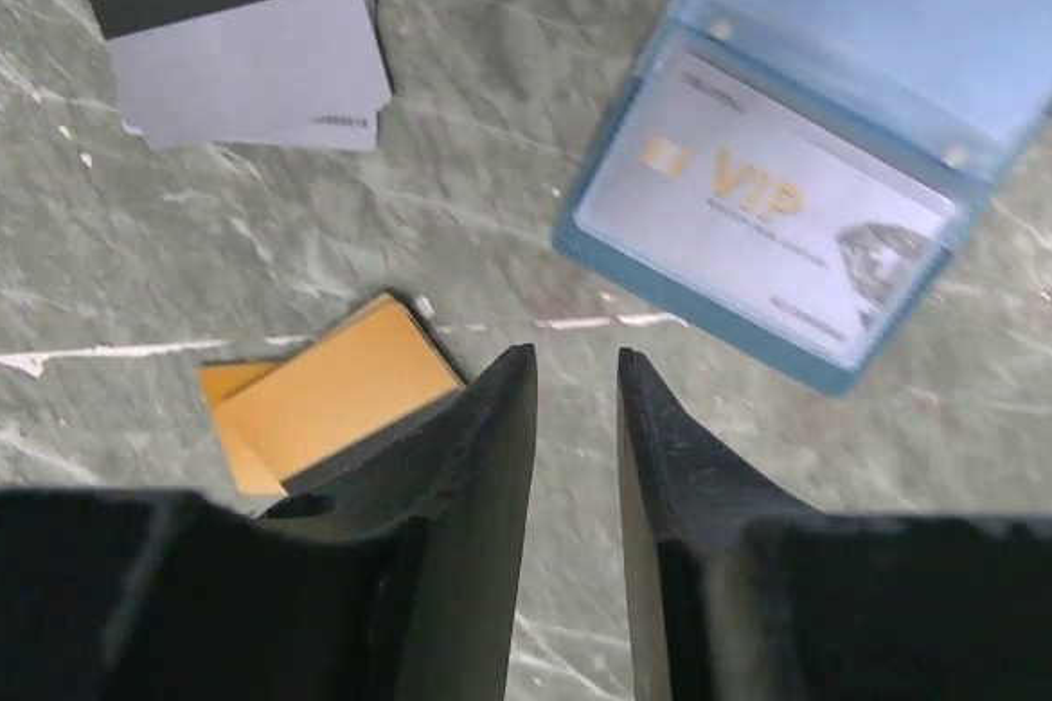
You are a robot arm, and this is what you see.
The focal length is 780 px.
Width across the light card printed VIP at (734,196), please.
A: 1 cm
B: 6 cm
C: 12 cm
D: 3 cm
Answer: B
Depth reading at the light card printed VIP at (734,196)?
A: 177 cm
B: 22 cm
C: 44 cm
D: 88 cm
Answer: B
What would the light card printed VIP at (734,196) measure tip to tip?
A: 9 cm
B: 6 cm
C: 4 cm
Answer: A
